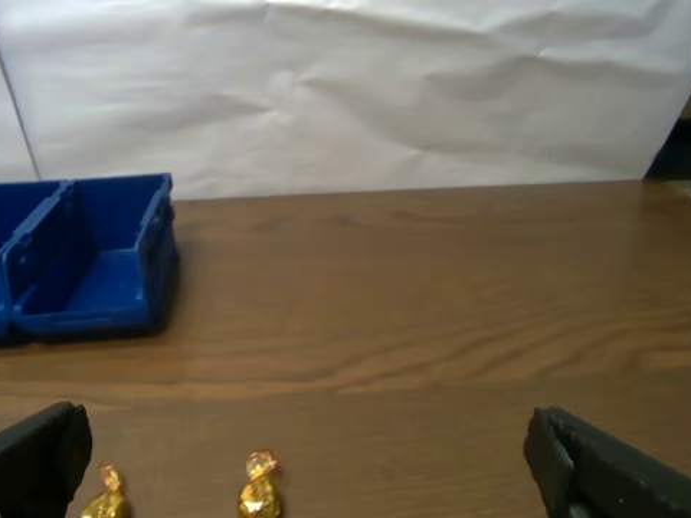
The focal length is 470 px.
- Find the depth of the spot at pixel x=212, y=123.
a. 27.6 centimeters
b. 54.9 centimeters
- b. 54.9 centimeters
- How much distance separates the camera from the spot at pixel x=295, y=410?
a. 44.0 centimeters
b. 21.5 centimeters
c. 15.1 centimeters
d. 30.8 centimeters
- d. 30.8 centimeters
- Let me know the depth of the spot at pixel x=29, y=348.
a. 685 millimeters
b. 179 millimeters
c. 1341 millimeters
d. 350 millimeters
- d. 350 millimeters
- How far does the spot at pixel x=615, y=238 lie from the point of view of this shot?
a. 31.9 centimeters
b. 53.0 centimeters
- b. 53.0 centimeters
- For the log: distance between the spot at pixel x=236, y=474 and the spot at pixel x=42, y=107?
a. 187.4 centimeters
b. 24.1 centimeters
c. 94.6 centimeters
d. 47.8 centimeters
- d. 47.8 centimeters
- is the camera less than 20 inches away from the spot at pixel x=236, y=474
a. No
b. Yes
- b. Yes
